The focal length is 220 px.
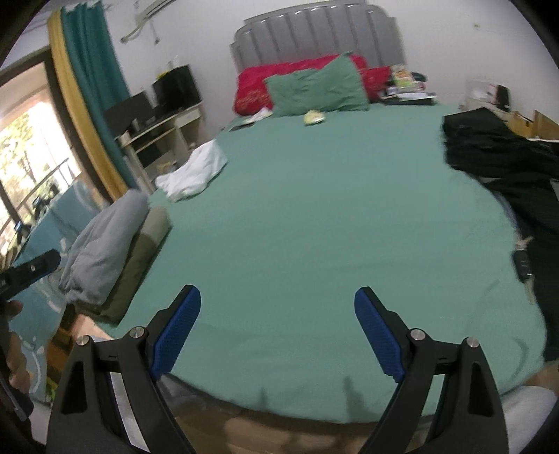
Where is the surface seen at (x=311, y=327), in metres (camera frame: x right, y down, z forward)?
(0.043, 0.123, 0.257)

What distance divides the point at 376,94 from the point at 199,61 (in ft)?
5.439

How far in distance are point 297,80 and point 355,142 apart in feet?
2.605

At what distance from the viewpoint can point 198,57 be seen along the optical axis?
1.465 meters

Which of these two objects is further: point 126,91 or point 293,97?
point 126,91

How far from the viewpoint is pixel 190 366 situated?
0.248 m

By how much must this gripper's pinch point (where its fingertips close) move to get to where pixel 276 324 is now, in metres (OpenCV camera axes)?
(-0.004, 0.089, 0.143)

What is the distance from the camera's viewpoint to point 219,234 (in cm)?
45.5

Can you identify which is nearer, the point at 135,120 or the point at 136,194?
the point at 136,194

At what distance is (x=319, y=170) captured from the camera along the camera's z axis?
21.60 inches

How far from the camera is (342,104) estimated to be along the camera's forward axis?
0.981 m

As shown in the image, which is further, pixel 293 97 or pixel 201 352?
pixel 293 97

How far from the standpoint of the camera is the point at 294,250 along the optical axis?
364 mm

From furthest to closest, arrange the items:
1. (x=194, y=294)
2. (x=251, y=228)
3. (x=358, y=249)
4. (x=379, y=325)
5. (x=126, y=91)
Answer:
(x=126, y=91) → (x=251, y=228) → (x=358, y=249) → (x=194, y=294) → (x=379, y=325)

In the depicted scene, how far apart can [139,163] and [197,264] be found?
1.477 m

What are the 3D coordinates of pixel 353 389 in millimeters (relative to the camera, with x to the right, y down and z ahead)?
(83, 174, 181)

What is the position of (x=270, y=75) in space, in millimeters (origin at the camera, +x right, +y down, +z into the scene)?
(-52, -1131, 1257)

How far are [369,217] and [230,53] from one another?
2.012 metres

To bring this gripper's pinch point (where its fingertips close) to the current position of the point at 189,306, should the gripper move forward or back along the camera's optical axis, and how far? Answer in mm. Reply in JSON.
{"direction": "back", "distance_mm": 36}

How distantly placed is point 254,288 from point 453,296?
0.301 m

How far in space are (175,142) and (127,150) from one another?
1.676 feet

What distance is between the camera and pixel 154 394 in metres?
0.040

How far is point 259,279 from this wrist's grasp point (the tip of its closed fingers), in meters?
0.215

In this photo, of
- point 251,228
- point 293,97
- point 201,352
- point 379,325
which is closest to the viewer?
point 379,325

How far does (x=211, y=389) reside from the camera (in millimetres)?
217

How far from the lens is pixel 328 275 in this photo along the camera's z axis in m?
0.309

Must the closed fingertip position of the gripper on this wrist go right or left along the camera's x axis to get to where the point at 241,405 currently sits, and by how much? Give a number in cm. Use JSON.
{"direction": "left", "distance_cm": 4.5}
